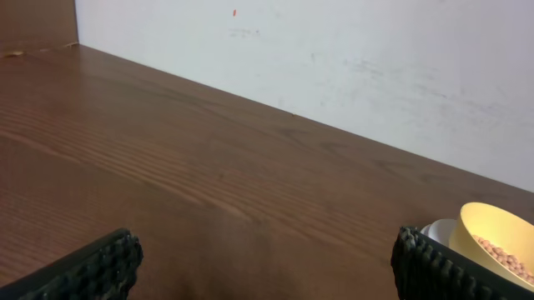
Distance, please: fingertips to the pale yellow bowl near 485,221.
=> about 36 cm
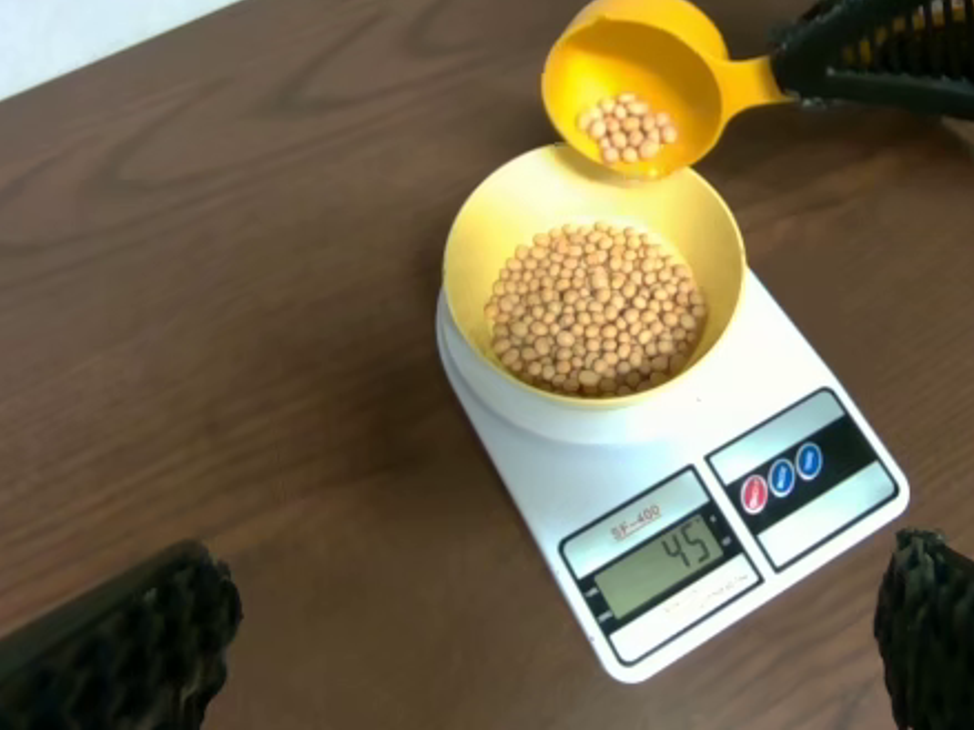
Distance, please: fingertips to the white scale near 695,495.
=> about 22 cm
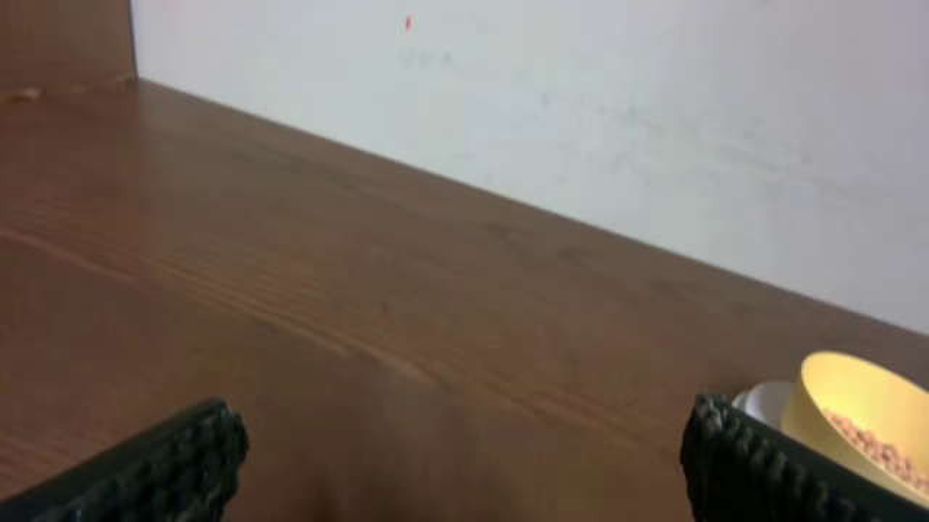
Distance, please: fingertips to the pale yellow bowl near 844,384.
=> about 36 cm
